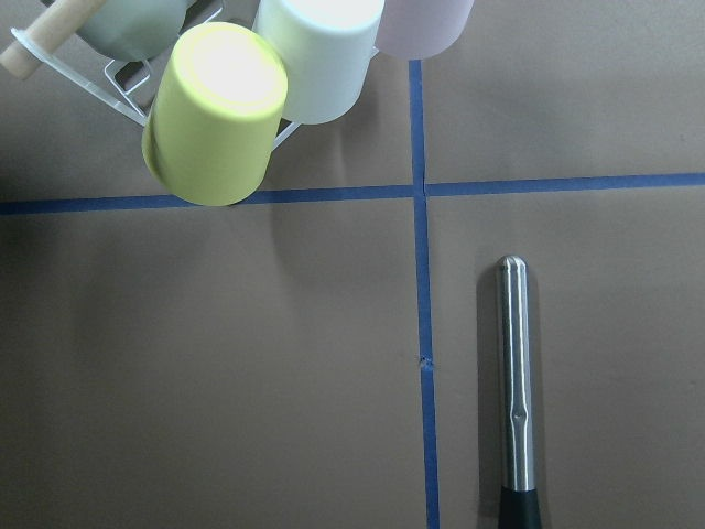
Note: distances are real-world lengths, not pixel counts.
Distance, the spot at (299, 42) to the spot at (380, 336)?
About 22.5 cm.
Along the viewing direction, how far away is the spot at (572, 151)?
About 39.6 cm.
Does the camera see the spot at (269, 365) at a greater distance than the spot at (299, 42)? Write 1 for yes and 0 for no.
1
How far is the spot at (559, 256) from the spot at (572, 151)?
About 8.2 cm.
